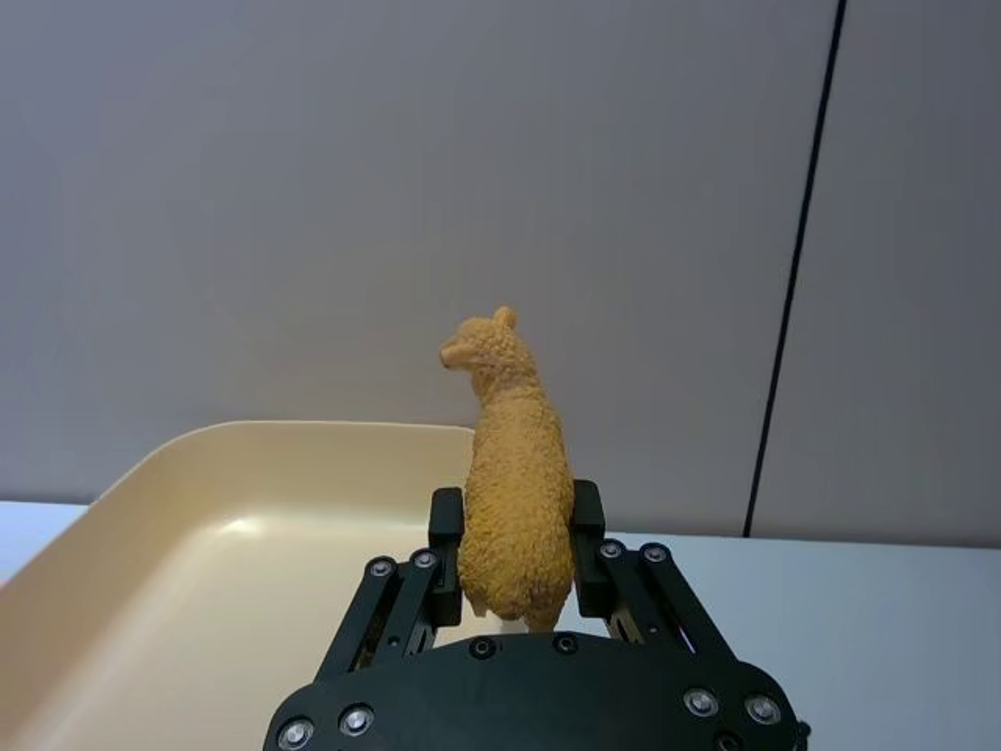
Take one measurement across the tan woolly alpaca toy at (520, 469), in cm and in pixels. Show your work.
Physical span ~ 2.8 cm
Endpoints: (467, 474), (569, 465)
Span in pixels = sqrt((569 - 467)**2 + (474 - 465)**2) = 102 px
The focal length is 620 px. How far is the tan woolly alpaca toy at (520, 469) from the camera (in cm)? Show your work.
Distance = focal length * physical span / span in pixels = 620 * 2.8 / 102 = 17.0 cm
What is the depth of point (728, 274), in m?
0.338
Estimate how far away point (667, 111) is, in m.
0.302
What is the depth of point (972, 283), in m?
0.322
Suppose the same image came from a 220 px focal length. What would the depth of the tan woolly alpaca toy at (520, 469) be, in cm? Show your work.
Distance = focal length * physical span / span in pixels = 220 * 2.8 / 102 = 6.0 cm
